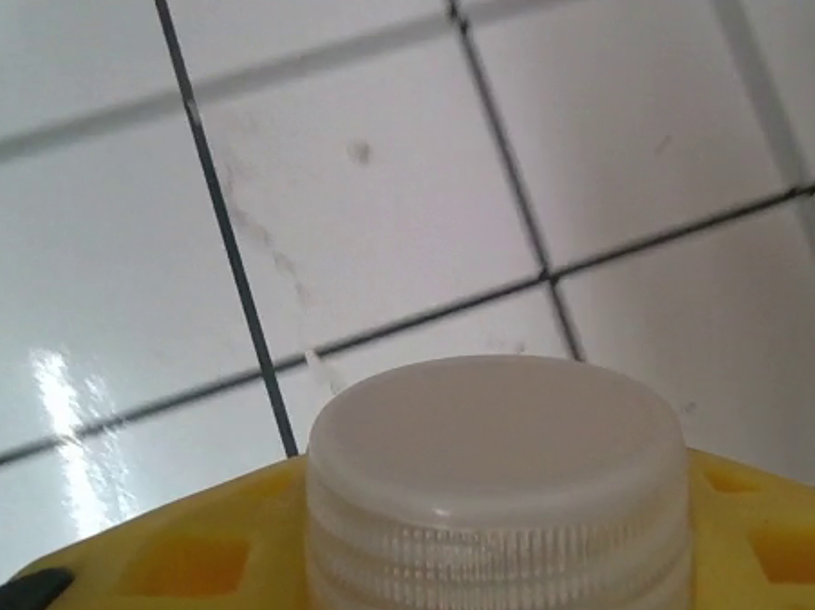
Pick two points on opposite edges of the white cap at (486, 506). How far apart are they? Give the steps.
True size ≈ 4.0 cm
Edges: (309, 506), (687, 506)
Size in the image = 687 - 309 = 378 px
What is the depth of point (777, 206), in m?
0.259
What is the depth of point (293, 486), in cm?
8.0
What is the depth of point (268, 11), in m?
0.256
